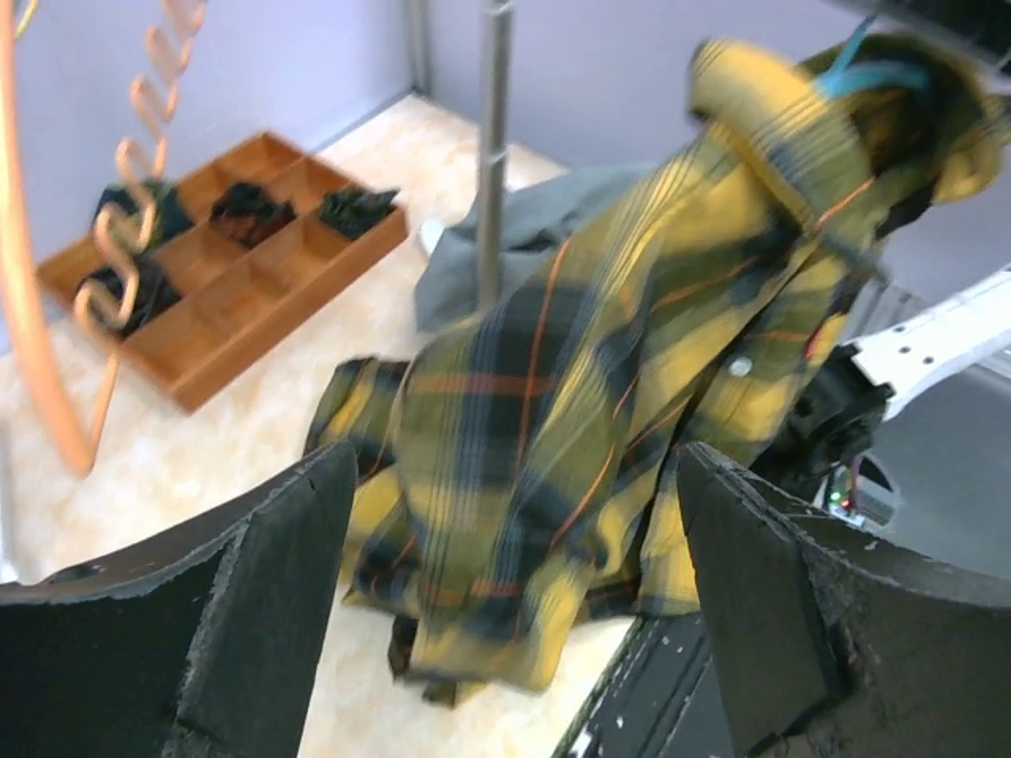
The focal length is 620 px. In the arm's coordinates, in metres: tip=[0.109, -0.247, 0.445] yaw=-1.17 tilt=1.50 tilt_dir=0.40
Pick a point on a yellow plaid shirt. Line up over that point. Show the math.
Yellow plaid shirt: pixel (517, 514)
Spot straight below the gripper: (505, 717)
Offset right in the picture ≈ 0.003 m
Offset up in the picture ≈ 0.050 m
Picture right, in the arm's axes = (cos(yaw), sin(yaw)) = (cos(-1.17), sin(-1.17)) = (0.390, -0.921)
Picture up, in the arm's axes = (-sin(yaw), cos(yaw)) = (0.921, 0.390)
Move = offset right · picture right + offset up · picture up = 0.003 · (0.390, -0.921) + 0.050 · (0.921, 0.390) = (0.047, 0.017) m
New position = tip + move = (0.109, -0.247) + (0.047, 0.017) = (0.156, -0.230) m
Distance to move = √(0.047² + 0.017²) = 0.050 m
Lined up before the move (within 0.02 m)? 0.050 ≥ 0.02, so no
